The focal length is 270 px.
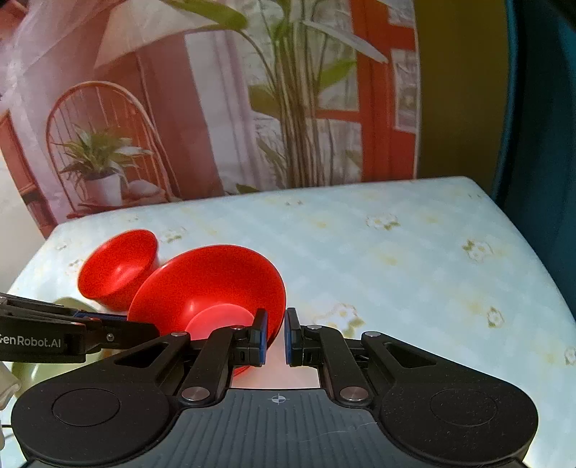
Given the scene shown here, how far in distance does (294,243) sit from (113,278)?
0.249 m

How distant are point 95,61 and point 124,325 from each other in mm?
568

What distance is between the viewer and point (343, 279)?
0.916 feet

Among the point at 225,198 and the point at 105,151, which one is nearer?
the point at 225,198

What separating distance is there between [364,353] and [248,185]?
1.647 feet

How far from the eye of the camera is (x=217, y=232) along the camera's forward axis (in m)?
0.386

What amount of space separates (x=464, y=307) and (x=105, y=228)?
23.72 inches

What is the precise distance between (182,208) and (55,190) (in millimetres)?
557

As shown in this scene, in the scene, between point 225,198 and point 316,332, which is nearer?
point 316,332

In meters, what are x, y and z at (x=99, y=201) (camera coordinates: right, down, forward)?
(-0.489, -0.138, 0.620)

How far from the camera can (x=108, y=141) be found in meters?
0.499

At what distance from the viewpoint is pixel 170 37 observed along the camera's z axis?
34.3 cm

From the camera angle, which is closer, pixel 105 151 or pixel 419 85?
pixel 419 85

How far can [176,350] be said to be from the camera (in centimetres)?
7.6

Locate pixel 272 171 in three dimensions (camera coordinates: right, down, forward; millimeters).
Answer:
(-8, -158, 516)

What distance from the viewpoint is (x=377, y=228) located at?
0.335 metres

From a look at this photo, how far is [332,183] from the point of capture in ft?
1.645

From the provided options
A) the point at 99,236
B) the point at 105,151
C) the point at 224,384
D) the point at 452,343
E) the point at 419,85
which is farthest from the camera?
the point at 105,151

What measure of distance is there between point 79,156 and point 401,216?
0.743m

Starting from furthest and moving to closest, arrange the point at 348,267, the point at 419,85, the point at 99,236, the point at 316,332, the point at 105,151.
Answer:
the point at 105,151
the point at 99,236
the point at 419,85
the point at 348,267
the point at 316,332

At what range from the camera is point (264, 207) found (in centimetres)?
42.1

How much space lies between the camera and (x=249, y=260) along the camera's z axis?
19.2 cm

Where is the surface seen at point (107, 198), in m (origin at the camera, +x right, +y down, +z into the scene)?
(-0.450, -0.142, 0.605)
